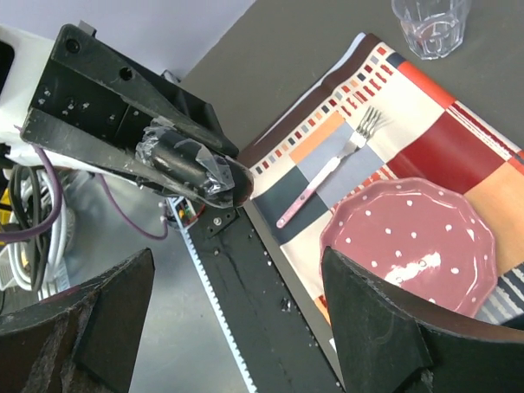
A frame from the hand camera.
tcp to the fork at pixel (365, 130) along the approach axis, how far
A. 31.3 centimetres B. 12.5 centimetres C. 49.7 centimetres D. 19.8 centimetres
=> A
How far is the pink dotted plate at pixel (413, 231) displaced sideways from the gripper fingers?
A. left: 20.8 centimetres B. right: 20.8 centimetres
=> B
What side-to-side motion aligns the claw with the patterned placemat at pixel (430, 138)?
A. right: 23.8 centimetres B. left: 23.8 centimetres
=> A
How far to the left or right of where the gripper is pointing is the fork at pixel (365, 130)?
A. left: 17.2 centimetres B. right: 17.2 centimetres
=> B
